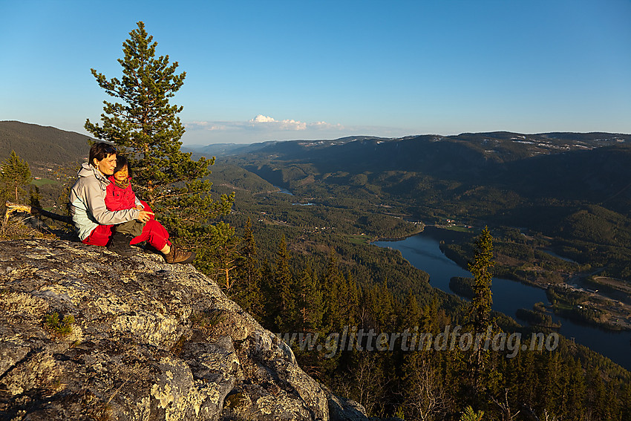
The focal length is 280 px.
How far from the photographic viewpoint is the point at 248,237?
3070 centimetres

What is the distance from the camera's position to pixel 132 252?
23.4ft

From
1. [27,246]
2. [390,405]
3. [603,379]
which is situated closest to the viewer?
[27,246]

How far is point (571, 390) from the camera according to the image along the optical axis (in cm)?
4128

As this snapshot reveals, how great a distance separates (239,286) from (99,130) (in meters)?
18.3

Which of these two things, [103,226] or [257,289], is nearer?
[103,226]

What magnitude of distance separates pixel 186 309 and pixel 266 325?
25343mm

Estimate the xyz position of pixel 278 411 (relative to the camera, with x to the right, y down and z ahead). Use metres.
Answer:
(-0.80, 4.36, 6.02)

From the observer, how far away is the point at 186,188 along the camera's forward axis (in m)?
14.3

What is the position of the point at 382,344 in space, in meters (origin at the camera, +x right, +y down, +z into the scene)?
(8.02, 15.95, 33.16)

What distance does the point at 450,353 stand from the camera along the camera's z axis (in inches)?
1289

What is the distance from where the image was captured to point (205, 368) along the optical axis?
19.1 feet

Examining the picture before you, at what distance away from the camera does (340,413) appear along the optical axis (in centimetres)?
866

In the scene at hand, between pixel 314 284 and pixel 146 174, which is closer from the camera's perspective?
pixel 146 174

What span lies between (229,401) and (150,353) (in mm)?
1855

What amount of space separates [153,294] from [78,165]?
8540mm

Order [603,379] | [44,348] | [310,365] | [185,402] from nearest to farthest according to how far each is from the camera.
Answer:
[44,348]
[185,402]
[310,365]
[603,379]

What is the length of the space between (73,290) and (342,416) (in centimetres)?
804

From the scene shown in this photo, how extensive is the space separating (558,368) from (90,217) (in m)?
59.8

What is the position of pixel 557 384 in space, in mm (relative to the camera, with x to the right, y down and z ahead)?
(34132, 24567, 39125)

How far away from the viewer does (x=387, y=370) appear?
3300 cm

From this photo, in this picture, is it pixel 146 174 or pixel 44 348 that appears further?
pixel 146 174

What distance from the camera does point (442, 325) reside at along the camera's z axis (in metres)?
60.4
